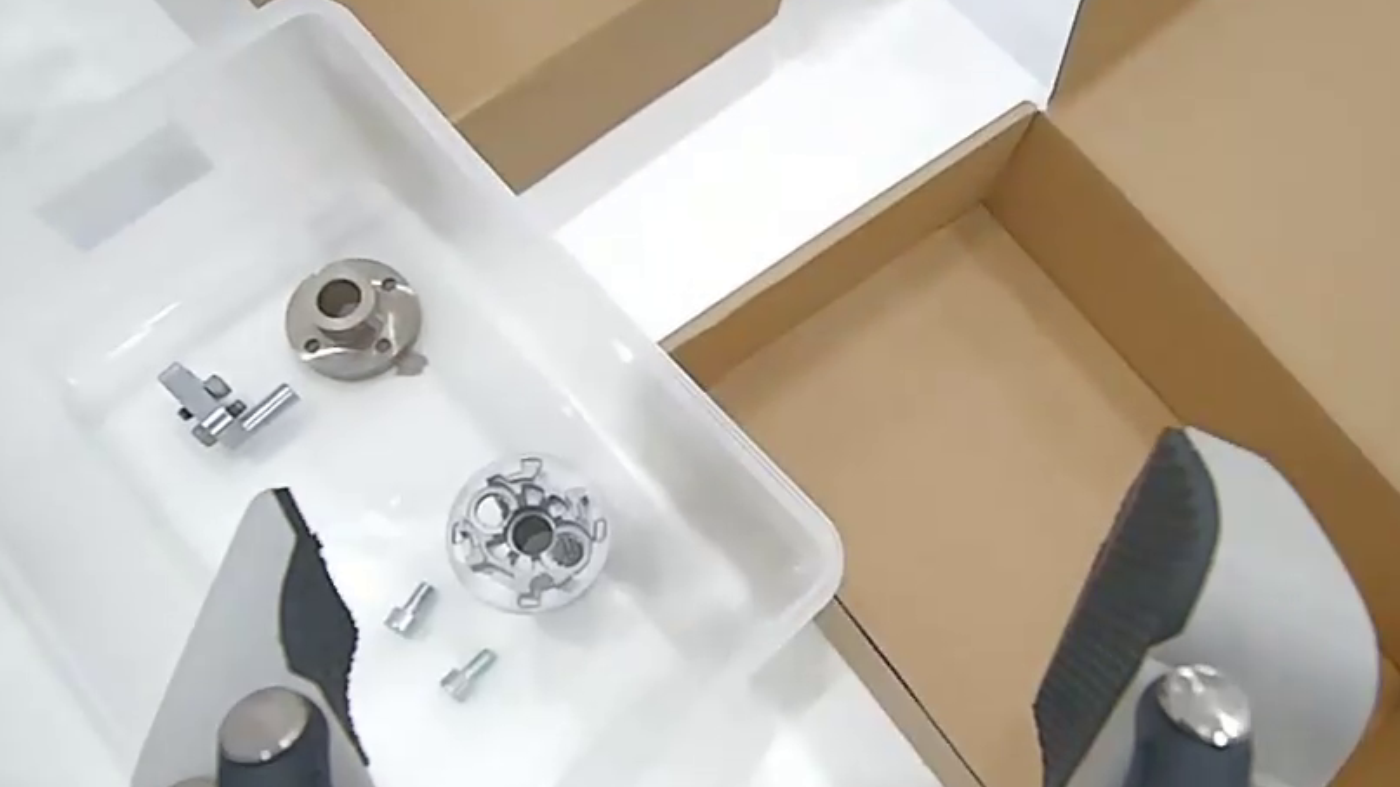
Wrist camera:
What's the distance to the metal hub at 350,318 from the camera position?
The range from the camera to the metal hub at 350,318 is 34.3 centimeters.
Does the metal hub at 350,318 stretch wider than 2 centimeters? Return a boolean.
True
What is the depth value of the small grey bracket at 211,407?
From the viewpoint of this photo, the small grey bracket at 211,407 is 33.2 centimeters away.
